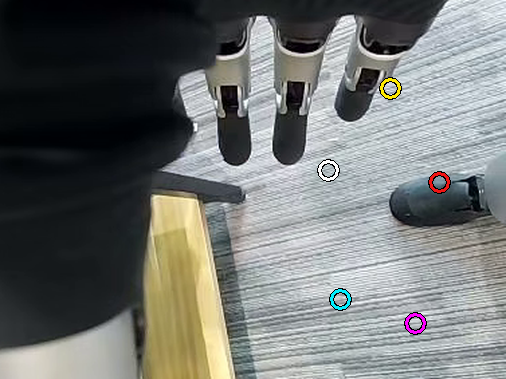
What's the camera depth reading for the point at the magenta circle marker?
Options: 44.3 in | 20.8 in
20.8 in
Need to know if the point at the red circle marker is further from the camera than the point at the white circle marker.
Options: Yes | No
No
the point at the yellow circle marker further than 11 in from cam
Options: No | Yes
Yes
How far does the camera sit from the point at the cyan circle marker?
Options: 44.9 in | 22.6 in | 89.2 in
22.6 in
